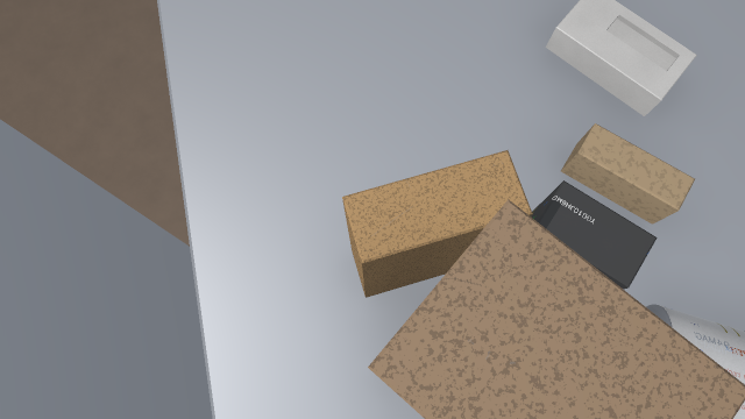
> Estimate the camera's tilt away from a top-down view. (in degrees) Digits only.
16
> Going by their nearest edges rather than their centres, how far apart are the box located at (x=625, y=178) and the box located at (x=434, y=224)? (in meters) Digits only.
0.061
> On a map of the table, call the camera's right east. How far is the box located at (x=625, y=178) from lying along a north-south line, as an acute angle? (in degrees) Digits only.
57
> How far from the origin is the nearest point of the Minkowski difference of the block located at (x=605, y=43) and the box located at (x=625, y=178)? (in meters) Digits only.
0.037
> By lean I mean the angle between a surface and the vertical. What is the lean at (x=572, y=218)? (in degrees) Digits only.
90
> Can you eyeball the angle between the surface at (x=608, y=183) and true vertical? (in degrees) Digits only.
0
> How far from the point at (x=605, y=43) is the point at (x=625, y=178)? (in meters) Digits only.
0.084
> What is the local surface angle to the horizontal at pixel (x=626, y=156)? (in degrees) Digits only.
0
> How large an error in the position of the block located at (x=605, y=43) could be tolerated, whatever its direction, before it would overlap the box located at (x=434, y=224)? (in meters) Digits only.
0.116
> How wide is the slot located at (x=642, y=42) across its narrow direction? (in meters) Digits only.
0.013
